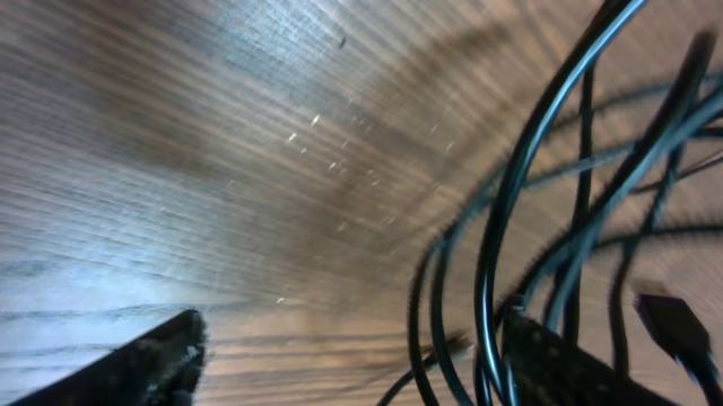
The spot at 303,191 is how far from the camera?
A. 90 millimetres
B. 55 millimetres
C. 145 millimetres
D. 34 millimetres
C
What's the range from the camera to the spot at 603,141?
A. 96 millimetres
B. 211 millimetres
B
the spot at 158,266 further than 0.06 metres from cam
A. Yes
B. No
A
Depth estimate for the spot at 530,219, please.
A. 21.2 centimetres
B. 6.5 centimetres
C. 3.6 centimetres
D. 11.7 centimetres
A
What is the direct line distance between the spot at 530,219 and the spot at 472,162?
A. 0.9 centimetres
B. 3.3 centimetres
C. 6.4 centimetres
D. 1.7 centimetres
C
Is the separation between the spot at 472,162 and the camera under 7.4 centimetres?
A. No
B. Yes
A
